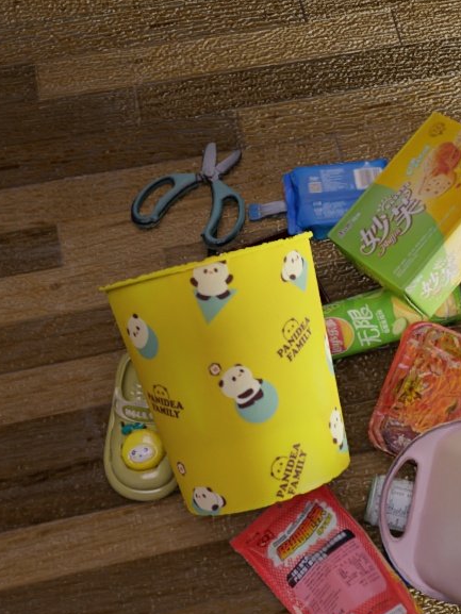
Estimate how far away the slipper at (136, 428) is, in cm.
112.0
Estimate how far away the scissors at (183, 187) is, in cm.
125.4
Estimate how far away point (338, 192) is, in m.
1.228
